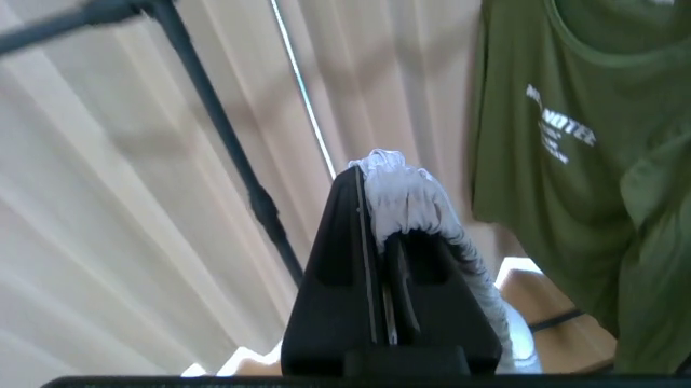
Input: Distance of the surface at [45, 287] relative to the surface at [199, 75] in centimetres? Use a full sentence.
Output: The distance of the surface at [199, 75] from the surface at [45, 287] is about 71.0 cm.
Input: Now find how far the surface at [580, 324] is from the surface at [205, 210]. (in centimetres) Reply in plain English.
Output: Straight-line distance, the surface at [205, 210] to the surface at [580, 324]: 106.6 cm.
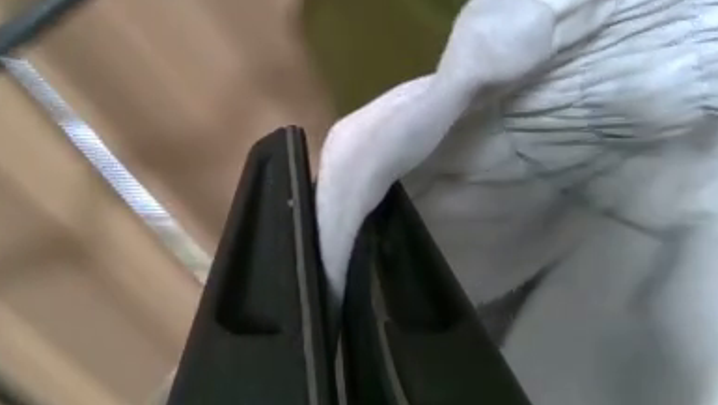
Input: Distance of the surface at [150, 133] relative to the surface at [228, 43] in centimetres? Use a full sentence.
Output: The distance of the surface at [228, 43] from the surface at [150, 133] is about 11.4 cm.
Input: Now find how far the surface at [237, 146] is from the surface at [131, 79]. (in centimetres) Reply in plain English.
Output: Straight-line distance, the surface at [131, 79] to the surface at [237, 146]: 12.5 cm.
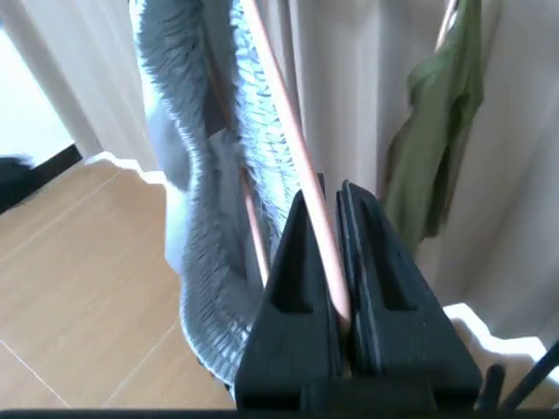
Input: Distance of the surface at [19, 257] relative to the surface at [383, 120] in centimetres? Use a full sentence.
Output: The distance of the surface at [383, 120] from the surface at [19, 257] is about 145.7 cm.
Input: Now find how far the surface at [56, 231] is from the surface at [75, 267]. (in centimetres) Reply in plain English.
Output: Straight-line distance, the surface at [75, 267] to the surface at [56, 231]: 22.5 cm.
